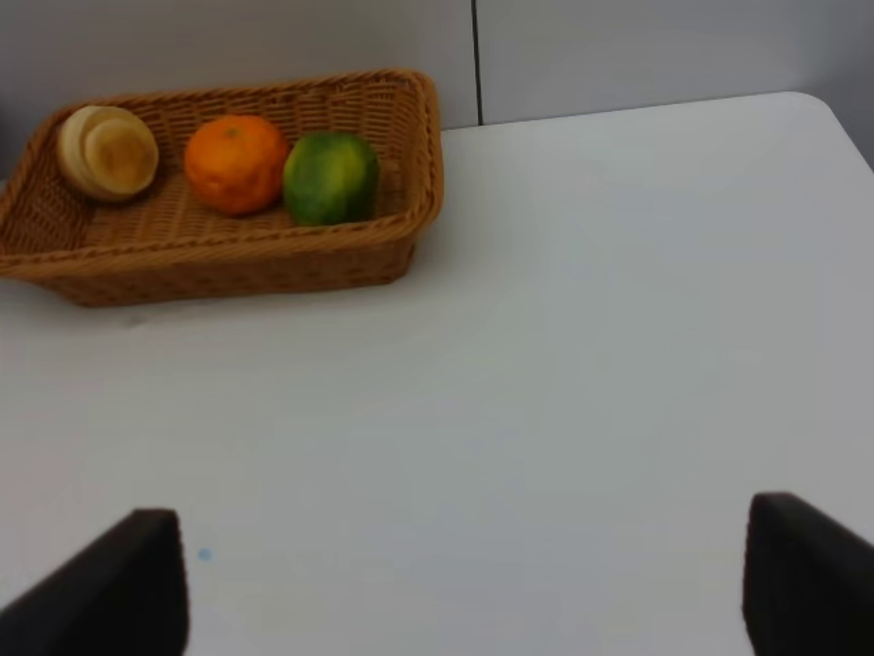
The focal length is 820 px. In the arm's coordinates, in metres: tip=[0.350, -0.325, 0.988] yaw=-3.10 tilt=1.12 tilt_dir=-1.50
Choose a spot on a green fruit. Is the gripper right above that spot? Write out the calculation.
Green fruit: at (332, 167)
Where the gripper would land: below the image
Gap right in the image ≈ -0.085 m
Gap up in the image ≈ 0.383 m
Image right, in the arm's axes = (cos(yaw), sin(yaw)) = (cos(-3.10), sin(-3.10)) = (-0.999, -0.042)
Image up, in the arm's axes = (-sin(yaw), cos(yaw)) = (0.042, -0.999)
Move = gap right × image right + gap up × image up = -0.085 × (-0.999, -0.042) + 0.383 × (0.042, -0.999) = (0.101, -0.379) m
Target = tip + move = (0.350, -0.325) + (0.101, -0.379) = (0.451, -0.704) m
Distance to move = √(0.101² + (-0.379)²) = 0.392 m
Lined up (within 0.02 m)? 0.392 ≥ 0.02, so no
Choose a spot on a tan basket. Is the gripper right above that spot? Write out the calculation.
Tan basket: at (159, 246)
Where the gripper would land: below the image
Gap right in the image ≈ -0.187 m
Gap up in the image ≈ 0.318 m
Image right, in the arm's axes = (cos(yaw), sin(yaw)) = (cos(-3.10), sin(-3.10)) = (-0.999, -0.042)
Image up, in the arm's axes = (-sin(yaw), cos(yaw)) = (0.042, -0.999)
Move = gap right × image right + gap up × image up = -0.187 × (-0.999, -0.042) + 0.318 × (0.042, -0.999) = (0.200, -0.310) m
Target = tip + move = (0.350, -0.325) + (0.200, -0.310) = (0.550, -0.635) m
Distance to move = √(0.200² + (-0.310)²) = 0.369 m
Lined up (within 0.02 m)? 0.369 ≥ 0.02, so no
